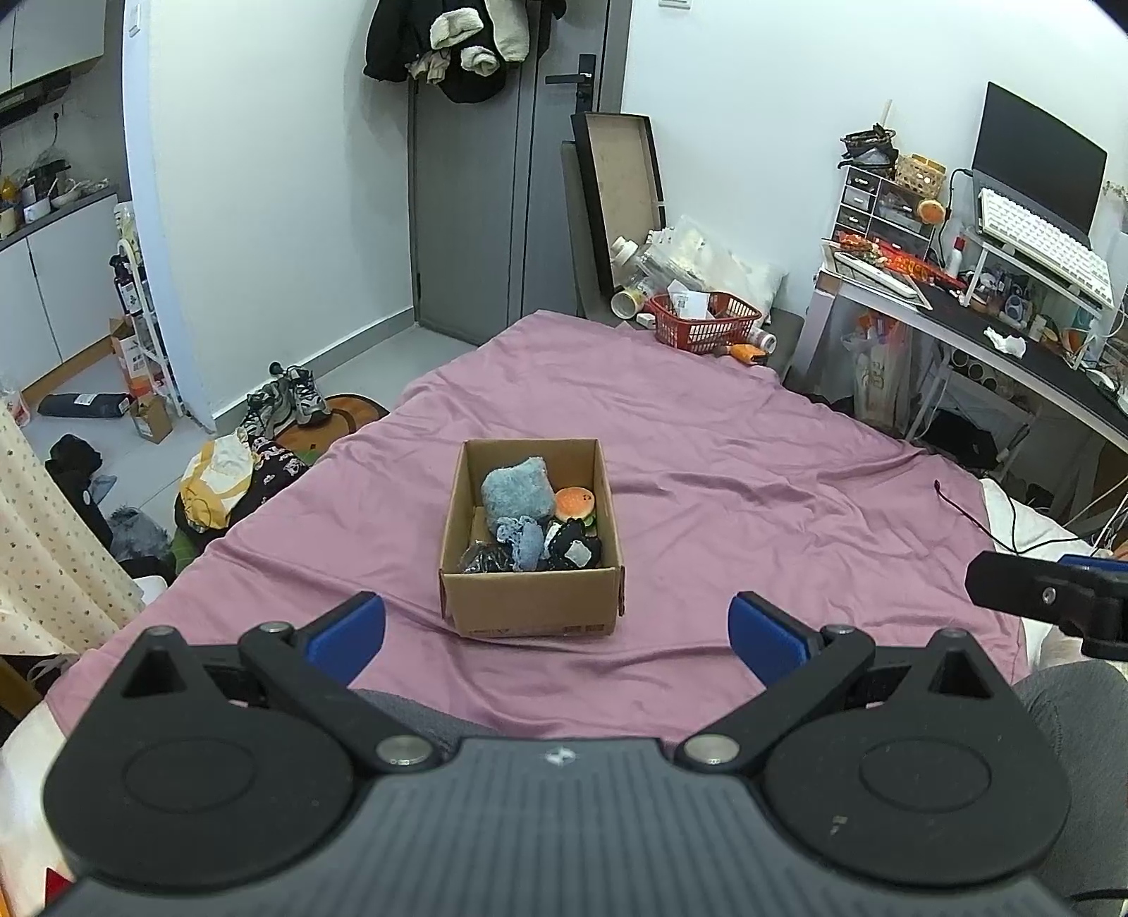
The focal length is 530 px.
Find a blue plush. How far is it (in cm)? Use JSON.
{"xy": [515, 492], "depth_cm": 51.8}
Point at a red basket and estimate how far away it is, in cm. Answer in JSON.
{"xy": [695, 336], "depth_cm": 93.2}
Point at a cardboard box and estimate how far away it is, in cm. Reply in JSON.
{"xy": [558, 603], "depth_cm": 44.0}
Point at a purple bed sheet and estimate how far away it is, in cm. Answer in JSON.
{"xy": [742, 485], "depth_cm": 63.1}
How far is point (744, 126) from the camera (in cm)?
100.8
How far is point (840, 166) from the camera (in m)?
0.87
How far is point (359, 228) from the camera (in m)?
1.52
